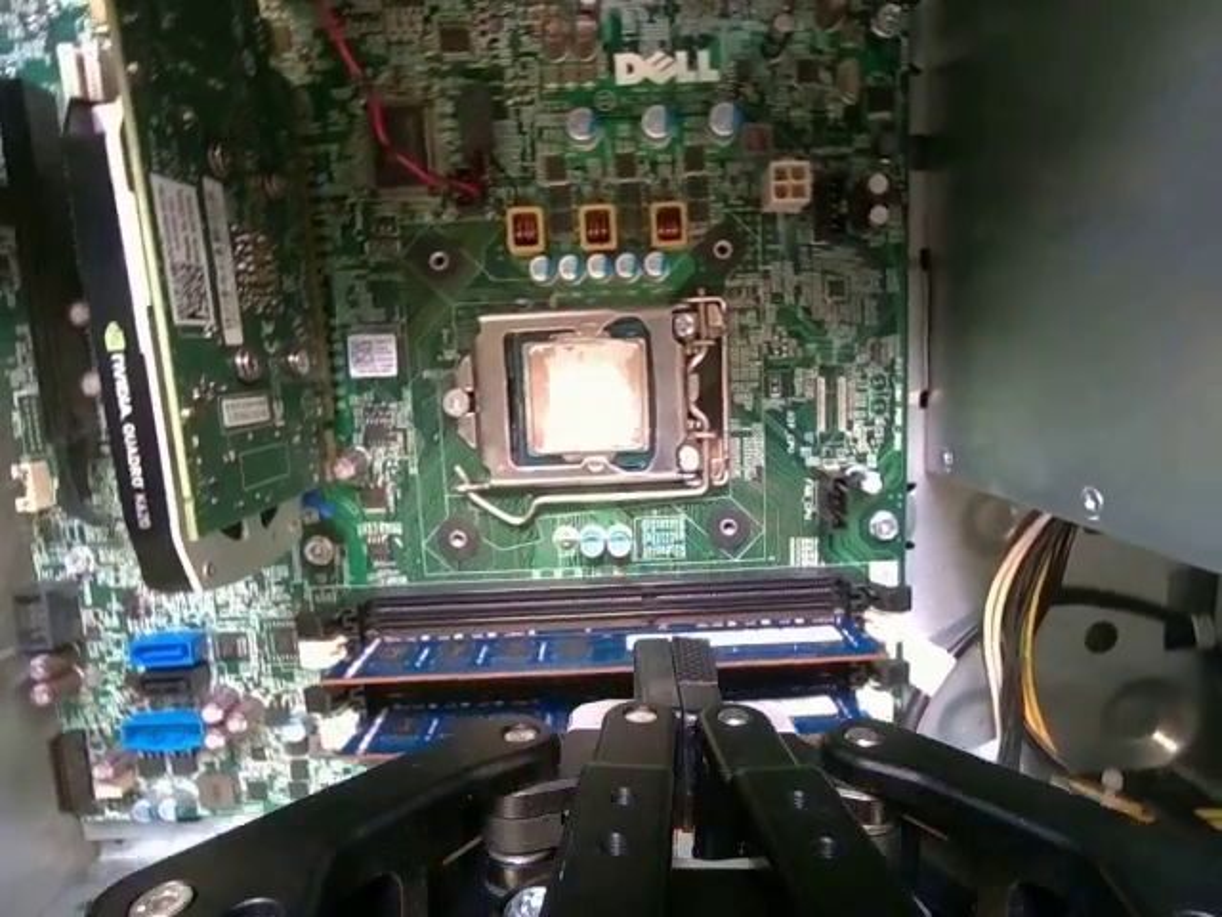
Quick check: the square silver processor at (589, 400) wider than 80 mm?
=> no
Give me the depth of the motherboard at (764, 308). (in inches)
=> About 7.9 in from the camera.
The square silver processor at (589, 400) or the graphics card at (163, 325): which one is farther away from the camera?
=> That's the square silver processor.
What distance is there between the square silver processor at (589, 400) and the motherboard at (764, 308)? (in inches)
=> That's roughly 2.1 in.
